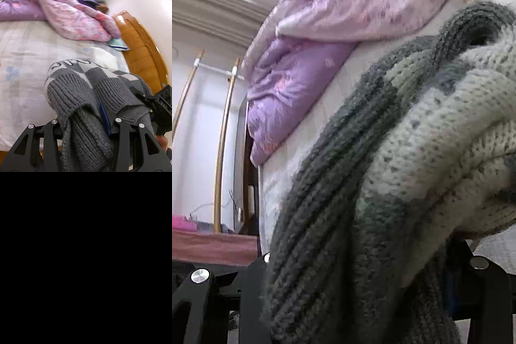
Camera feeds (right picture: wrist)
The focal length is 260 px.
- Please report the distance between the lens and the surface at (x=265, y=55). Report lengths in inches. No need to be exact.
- Roughly 45 inches from the viewpoint.
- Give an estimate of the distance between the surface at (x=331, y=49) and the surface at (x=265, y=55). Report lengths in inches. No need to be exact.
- Straight line: 22 inches.
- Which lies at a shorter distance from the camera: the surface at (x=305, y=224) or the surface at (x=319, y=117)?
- It looks like the surface at (x=305, y=224) is nearer.
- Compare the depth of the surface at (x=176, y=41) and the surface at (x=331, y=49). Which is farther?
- Looks like the surface at (x=176, y=41).
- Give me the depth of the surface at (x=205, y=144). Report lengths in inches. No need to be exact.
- Around 91 inches.
